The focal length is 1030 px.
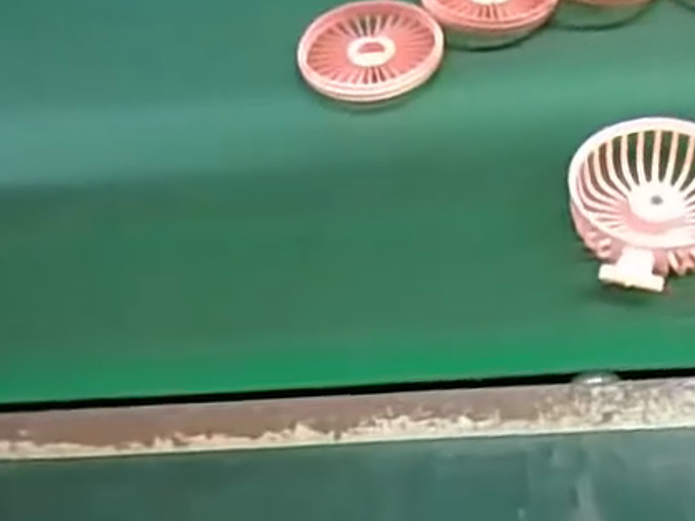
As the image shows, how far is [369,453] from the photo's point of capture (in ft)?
1.496

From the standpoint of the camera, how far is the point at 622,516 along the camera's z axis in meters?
0.413

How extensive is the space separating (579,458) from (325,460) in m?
0.111

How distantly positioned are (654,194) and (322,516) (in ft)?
0.765

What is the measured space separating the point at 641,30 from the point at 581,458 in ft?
1.041

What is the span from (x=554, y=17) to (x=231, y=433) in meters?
0.343

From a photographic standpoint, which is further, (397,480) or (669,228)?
(669,228)

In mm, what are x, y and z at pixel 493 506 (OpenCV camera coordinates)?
(61, 102, 425)

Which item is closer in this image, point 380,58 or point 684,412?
point 684,412

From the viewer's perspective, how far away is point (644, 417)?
17.60 inches

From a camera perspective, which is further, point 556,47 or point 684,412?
point 556,47

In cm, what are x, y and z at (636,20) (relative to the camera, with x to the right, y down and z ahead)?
(18.2, -15.1, 64.1)

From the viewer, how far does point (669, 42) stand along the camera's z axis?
63.3cm

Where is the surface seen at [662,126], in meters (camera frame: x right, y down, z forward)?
(0.165, -0.070, 0.531)

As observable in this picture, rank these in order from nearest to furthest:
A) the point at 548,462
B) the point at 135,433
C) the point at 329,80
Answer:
the point at 548,462
the point at 135,433
the point at 329,80

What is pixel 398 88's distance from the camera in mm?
627

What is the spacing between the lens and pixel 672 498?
1.361ft

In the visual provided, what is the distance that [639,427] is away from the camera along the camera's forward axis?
0.444 metres

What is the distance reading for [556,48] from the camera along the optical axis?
0.636 meters

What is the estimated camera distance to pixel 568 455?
43.6 cm

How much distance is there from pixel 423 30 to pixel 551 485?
32.2 cm

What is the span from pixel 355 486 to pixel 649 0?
0.379 m

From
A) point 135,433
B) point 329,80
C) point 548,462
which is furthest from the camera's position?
point 329,80
